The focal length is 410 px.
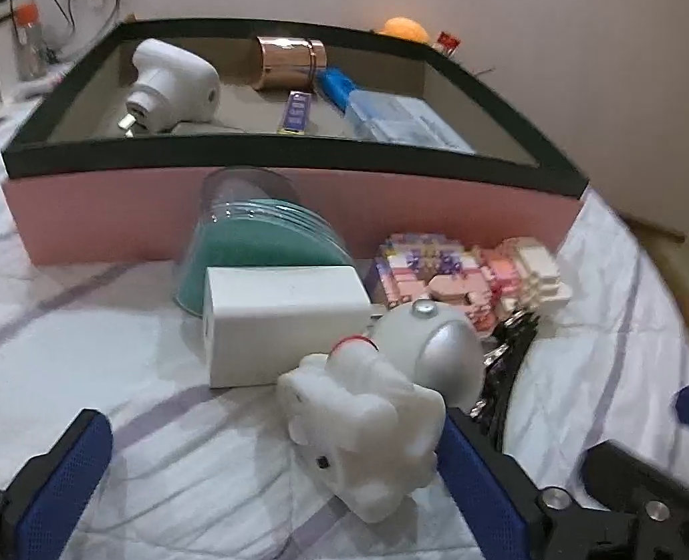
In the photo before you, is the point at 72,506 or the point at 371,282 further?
the point at 371,282

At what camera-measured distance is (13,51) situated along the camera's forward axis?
2.542 feet

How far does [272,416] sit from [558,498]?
9.1 centimetres

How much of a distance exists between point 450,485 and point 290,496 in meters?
0.047

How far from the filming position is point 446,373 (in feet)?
0.374

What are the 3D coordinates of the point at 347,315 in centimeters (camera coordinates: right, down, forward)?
(0.1, 1.1, 12.5)

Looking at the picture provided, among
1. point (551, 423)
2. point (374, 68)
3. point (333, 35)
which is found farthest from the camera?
point (374, 68)

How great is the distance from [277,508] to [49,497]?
0.218 feet

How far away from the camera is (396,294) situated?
0.524 ft

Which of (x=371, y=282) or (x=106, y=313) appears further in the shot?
(x=371, y=282)

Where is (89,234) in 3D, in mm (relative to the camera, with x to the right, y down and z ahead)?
(-104, -20, 146)

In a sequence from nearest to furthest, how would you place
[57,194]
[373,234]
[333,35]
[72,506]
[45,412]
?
[72,506], [45,412], [57,194], [373,234], [333,35]

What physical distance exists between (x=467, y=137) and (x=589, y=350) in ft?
0.605

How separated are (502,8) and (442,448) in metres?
1.572

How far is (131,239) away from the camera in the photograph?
0.504 feet

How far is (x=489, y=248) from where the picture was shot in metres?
0.207

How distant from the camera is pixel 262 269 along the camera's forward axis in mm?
125

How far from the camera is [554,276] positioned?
0.182 m

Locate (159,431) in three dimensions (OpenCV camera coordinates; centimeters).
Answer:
(-5.7, 4.8, 11.3)

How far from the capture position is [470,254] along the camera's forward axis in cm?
18.7

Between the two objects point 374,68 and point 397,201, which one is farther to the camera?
point 374,68

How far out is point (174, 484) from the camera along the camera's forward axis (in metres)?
0.103

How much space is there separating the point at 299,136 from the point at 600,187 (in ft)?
7.382
